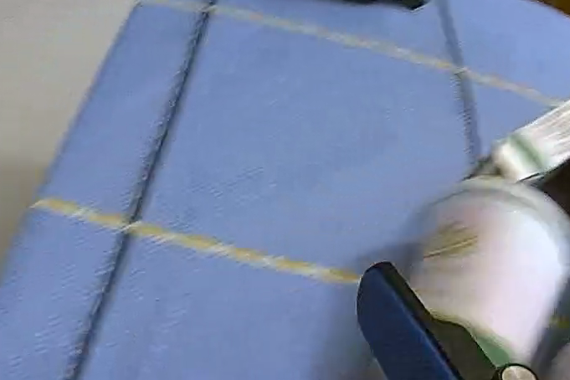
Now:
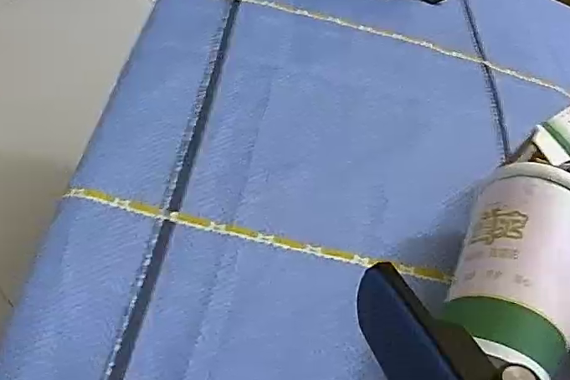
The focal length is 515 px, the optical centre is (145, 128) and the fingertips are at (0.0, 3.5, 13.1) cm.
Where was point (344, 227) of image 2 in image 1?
[305, 237]
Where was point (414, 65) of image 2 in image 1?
[386, 73]
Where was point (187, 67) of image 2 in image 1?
[156, 79]
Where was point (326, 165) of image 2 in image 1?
[289, 175]
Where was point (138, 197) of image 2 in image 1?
[101, 208]
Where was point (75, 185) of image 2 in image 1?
[42, 196]
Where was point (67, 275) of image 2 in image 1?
[31, 284]
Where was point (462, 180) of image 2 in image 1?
[427, 190]
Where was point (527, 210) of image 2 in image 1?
[478, 228]
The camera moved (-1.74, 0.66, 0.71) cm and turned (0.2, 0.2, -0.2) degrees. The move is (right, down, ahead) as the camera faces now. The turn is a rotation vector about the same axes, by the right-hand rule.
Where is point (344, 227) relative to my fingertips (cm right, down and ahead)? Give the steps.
Same point in image 1: (305, 237)
Lens distortion: too large to triangulate
Depth ≈ 20.3 cm
Right of the camera ≈ 8.4 cm
Down from the camera ≈ 4.2 cm
Offset = (right, down, depth) − fingertips = (8.4, 4.2, 20.3) − (0.0, 3.5, 13.1) = (8.4, 0.7, 7.2) cm
If I closed now, would that point be between the fingertips? no
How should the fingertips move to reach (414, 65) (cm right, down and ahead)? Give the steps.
Same point in image 1: (386, 73)
Lens distortion: too large to triangulate
Depth ≈ 26.8 cm
Right of the camera ≈ 15.6 cm
Down from the camera ≈ -3.7 cm
Offset = (right, down, depth) − fingertips = (15.6, -3.7, 26.8) − (0.0, 3.5, 13.1) = (15.6, -7.2, 13.7) cm
If I closed now, would that point be between the fingertips? no
